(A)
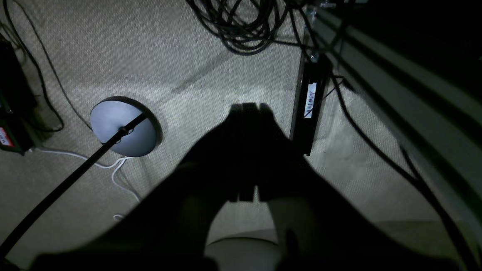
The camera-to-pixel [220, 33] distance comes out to 65 cm.
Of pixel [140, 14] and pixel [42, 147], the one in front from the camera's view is pixel [140, 14].
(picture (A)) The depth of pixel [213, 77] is 73 cm.
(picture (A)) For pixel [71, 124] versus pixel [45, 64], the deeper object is pixel [71, 124].
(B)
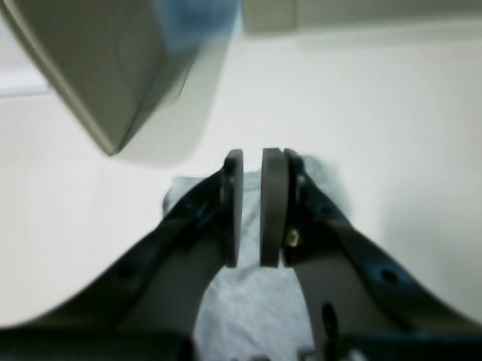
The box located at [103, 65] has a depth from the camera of 36 cm.
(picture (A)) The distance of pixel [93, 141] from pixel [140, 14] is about 55 cm.
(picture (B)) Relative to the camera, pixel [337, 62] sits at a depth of 45 cm.
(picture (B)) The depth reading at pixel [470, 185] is 27 cm.
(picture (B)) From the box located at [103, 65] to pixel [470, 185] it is 45 cm.
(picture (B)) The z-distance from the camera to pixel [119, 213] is 34 cm.
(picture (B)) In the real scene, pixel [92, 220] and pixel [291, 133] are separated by 27 cm, point to point.
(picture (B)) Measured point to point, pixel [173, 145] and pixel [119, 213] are 12 cm apart.
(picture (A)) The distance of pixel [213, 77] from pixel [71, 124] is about 61 cm.
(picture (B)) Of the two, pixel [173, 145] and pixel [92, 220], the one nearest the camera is pixel [92, 220].
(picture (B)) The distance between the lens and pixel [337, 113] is 38 cm.
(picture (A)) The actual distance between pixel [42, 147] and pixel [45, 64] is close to 40 cm.
